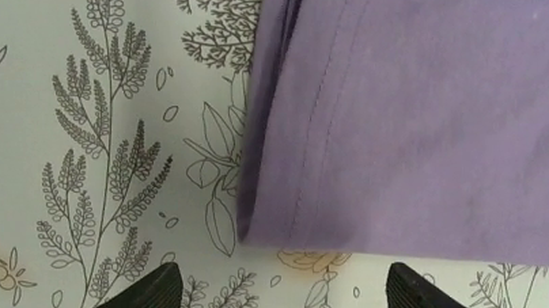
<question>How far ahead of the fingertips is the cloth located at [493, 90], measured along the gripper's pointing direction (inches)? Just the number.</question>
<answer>2</answer>
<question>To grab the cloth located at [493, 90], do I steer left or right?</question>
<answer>right</answer>
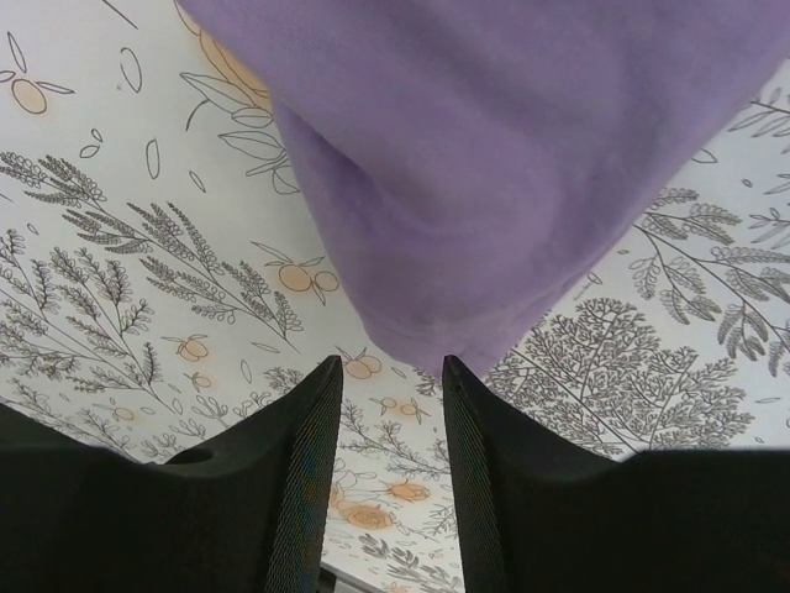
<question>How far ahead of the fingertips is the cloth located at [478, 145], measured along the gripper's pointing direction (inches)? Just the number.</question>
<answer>1</answer>
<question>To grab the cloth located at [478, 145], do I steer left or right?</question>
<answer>right</answer>
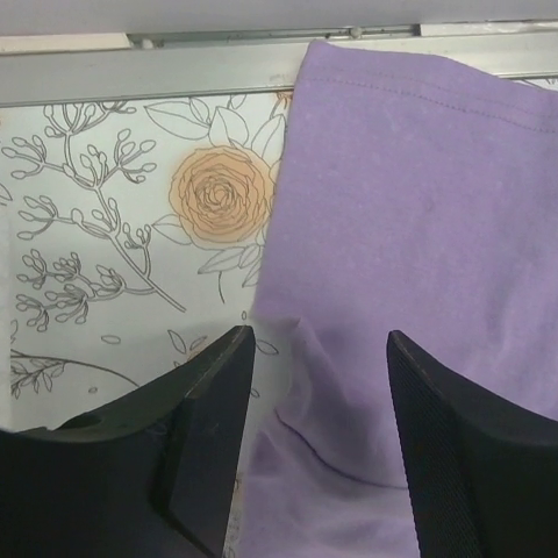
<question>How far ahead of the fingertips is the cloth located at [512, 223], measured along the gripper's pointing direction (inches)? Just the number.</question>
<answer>2</answer>
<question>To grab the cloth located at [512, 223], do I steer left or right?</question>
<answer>right</answer>
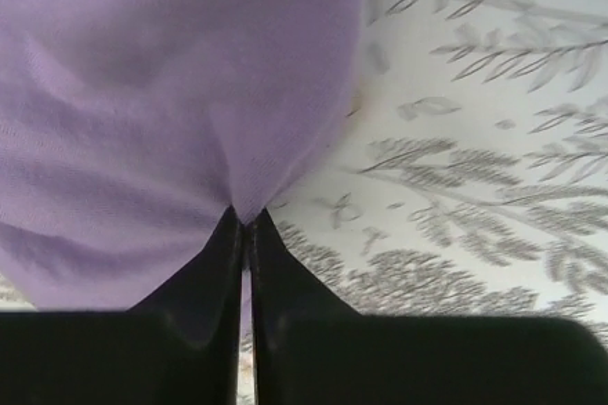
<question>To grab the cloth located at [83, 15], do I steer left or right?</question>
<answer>left</answer>
